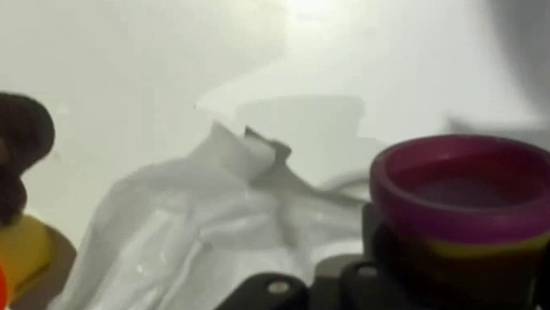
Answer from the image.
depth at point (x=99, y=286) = 10.7 inches
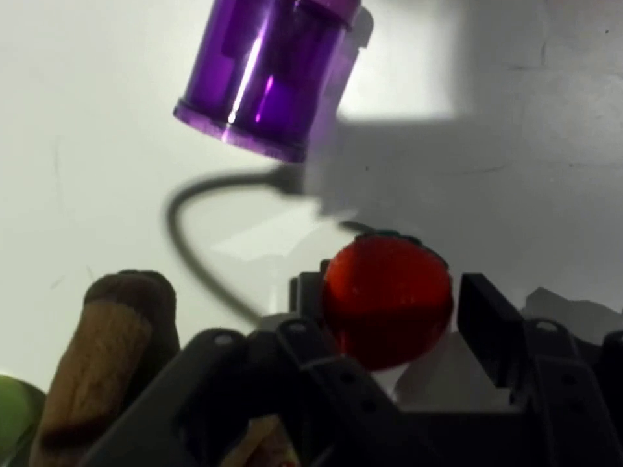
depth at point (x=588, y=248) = 7.3 inches
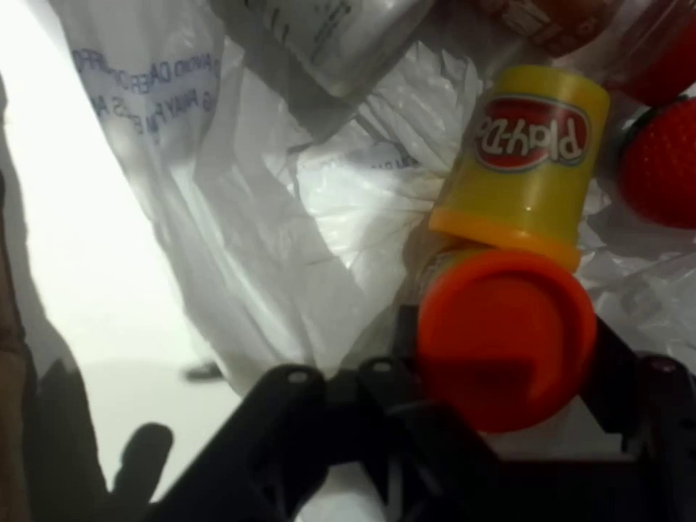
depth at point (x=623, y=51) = 6.1 inches
